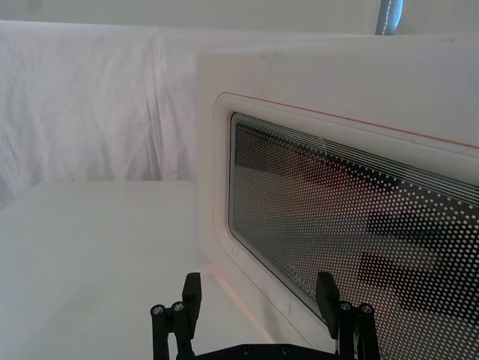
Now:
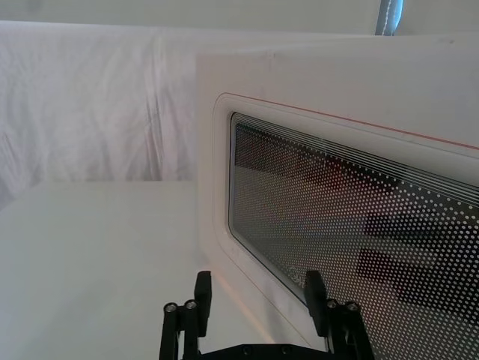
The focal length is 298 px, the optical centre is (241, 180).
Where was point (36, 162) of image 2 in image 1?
[36, 162]
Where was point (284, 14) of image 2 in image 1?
[284, 14]
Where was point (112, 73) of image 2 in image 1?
[112, 73]
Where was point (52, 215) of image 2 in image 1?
[52, 215]
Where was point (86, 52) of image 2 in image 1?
[86, 51]
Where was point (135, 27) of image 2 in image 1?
[135, 27]
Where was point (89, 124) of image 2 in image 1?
[89, 123]
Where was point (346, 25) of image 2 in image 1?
[346, 25]
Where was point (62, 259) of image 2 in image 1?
[61, 259]
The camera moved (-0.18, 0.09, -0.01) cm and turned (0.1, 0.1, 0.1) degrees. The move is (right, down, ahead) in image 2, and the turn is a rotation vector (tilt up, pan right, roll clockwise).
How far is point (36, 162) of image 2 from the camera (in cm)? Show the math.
Match in image 1: (36, 162)
Lens distortion: small
Without the rotation = (36, 162) rotated by (-0.1, -0.1, -0.1) degrees = (35, 163)
Parallax in x = 35 - 36 = -1 px, too small to triangulate
Depth ≈ 65.6 cm
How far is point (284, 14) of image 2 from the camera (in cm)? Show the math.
Match in image 1: (284, 14)
Lens distortion: small
Without the rotation = (284, 14) rotated by (-0.1, -0.1, -0.1) degrees = (283, 15)
Parallax in x = 283 - 284 = -1 px, too small to triangulate
Depth ≈ 83.1 cm
